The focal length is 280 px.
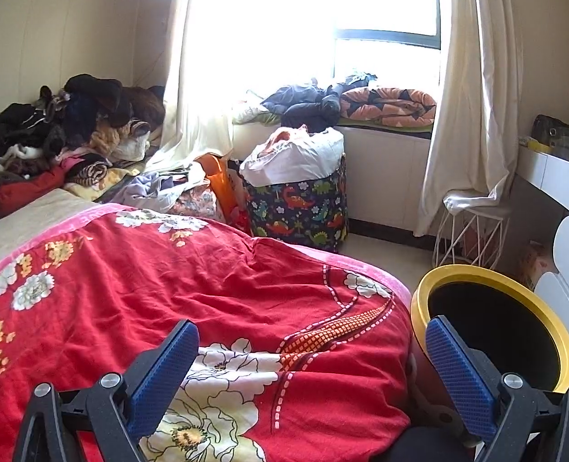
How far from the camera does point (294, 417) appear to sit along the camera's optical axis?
202 mm

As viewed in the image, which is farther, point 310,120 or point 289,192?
point 310,120

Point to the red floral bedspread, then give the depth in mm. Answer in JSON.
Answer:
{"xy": [172, 285], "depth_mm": 374}

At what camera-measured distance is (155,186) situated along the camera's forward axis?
4.356ft

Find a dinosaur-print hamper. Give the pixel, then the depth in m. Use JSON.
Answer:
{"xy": [300, 203], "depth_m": 1.248}

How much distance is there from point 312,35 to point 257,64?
1.903 feet

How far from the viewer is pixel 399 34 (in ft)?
5.25

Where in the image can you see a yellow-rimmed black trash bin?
(559, 329)

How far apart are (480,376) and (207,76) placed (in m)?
1.96

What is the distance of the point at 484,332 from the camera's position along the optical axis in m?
0.37

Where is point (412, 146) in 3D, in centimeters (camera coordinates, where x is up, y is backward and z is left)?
(46.0, -131.7, -66.8)

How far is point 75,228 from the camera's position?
0.59 meters

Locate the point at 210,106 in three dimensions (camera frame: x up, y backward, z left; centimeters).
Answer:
(82.3, -167.7, 49.7)

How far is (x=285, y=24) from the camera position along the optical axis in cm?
197.5

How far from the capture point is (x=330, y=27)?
1.83 metres

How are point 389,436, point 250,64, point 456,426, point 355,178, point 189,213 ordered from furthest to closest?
point 250,64 → point 355,178 → point 189,213 → point 456,426 → point 389,436

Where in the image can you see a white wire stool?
[472,230]

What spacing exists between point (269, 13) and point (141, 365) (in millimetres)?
2757

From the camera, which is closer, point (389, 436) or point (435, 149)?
point (389, 436)

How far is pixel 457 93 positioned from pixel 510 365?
3.871ft

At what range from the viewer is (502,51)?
752 mm
